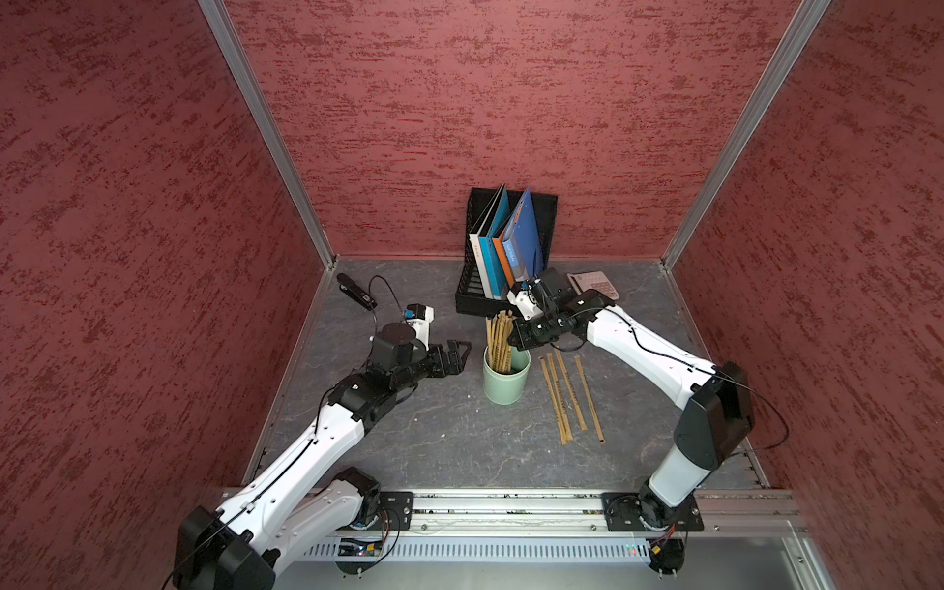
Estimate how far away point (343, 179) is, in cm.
102.8
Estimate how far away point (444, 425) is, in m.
0.87
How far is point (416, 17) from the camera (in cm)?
72.8
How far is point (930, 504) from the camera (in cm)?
53.9
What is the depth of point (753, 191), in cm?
88.9
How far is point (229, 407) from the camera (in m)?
0.79
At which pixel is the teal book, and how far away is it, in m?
(492, 268), 0.924 m
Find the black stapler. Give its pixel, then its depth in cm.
(347, 286), 110.9 cm
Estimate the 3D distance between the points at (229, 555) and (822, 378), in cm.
100.3
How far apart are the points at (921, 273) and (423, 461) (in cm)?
95.6
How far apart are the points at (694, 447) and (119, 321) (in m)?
0.87
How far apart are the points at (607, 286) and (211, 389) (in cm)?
106.2
